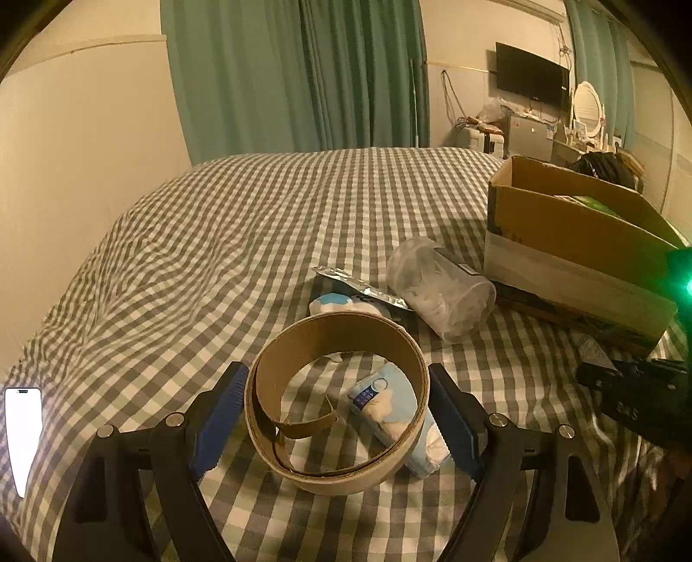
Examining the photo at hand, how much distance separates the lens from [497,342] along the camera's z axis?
18.6 centimetres

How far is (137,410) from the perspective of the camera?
107 millimetres

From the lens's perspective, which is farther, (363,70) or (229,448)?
(363,70)

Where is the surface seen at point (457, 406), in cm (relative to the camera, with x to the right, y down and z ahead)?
(4.0, 3.7, 7.7)

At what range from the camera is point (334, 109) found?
1.771 m

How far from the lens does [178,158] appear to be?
573 millimetres

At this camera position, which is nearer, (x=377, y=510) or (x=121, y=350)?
(x=377, y=510)

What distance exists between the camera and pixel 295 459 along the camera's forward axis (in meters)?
0.135

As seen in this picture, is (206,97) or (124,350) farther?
(206,97)

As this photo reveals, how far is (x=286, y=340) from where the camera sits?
0.121m

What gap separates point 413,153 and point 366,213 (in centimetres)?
27.7

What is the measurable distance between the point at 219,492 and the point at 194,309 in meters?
0.170

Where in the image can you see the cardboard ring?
[337, 402]

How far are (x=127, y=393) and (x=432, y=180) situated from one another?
1.583 ft

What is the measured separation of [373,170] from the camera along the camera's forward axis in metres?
0.453

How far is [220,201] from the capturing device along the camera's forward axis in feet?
1.336

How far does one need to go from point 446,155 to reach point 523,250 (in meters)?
0.402

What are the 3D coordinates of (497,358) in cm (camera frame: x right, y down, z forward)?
(12.5, 4.8, 17.5)
